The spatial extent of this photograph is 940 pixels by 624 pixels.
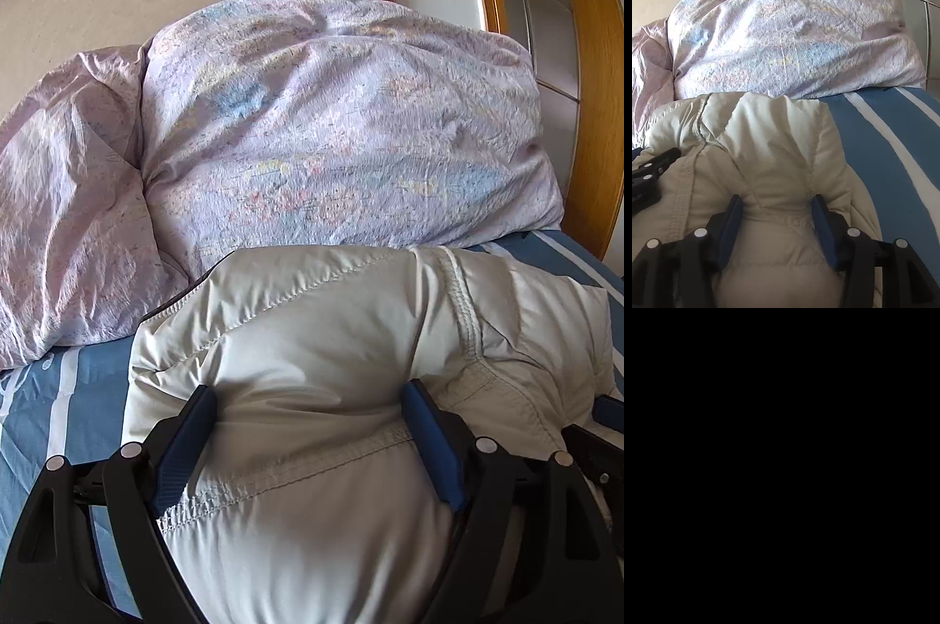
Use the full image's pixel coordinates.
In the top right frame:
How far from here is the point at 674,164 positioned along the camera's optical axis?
12.3 centimetres

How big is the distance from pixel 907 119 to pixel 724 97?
268 millimetres

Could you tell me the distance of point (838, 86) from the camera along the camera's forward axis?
0.298 m

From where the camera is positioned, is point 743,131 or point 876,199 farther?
point 876,199

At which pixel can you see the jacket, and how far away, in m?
(779, 145), 0.117 m

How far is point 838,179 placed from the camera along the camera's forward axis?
11.5 centimetres

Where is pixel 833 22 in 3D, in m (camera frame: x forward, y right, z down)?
(0.226, 0.085, -0.232)

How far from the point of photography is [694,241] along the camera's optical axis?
62mm

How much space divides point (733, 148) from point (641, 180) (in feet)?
0.252

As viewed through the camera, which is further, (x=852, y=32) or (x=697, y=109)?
(x=852, y=32)

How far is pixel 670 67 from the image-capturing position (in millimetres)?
335

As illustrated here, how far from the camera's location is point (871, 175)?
17.1cm

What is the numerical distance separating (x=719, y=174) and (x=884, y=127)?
22.6cm

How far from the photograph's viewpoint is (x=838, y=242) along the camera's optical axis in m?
0.068

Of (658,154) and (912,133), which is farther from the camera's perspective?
(912,133)

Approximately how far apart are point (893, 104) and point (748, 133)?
273mm

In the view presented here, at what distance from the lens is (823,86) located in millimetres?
294

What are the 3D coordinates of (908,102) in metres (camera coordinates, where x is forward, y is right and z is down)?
(0.255, 0.236, -0.100)
